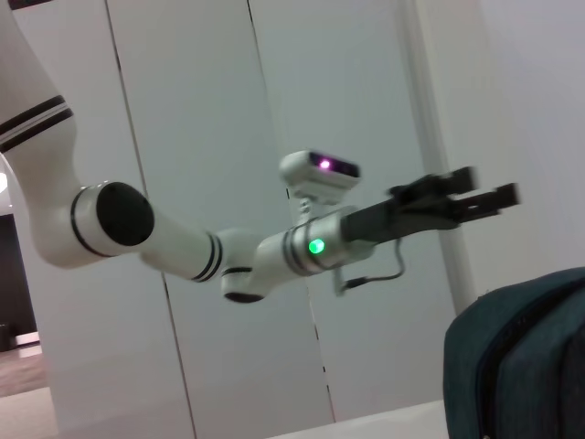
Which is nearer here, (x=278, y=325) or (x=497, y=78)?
(x=497, y=78)

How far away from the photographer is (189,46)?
5.205ft

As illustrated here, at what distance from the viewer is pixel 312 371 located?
159.4cm

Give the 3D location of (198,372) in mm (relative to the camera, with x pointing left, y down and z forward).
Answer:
(290, 441, 1616)

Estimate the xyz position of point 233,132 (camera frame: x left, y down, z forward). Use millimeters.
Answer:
(186, -254, 1581)

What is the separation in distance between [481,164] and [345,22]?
2.005 feet

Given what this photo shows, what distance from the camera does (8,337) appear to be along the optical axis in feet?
12.426

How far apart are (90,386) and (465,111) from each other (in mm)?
1275

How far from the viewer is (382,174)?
5.009 feet

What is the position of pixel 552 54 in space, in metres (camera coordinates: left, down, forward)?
(-0.386, -0.254, 0.852)

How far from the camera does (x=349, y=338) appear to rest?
1.558 meters

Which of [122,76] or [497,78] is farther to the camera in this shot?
[122,76]

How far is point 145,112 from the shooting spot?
5.274 ft

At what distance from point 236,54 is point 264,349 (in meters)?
0.848

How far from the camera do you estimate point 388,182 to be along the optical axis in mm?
1527

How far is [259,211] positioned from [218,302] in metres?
0.290

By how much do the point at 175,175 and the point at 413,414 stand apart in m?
1.075

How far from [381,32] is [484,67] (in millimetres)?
504

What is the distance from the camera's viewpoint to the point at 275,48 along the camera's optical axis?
1.544 m

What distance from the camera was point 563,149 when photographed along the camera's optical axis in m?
0.856

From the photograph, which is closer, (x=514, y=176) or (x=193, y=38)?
(x=514, y=176)
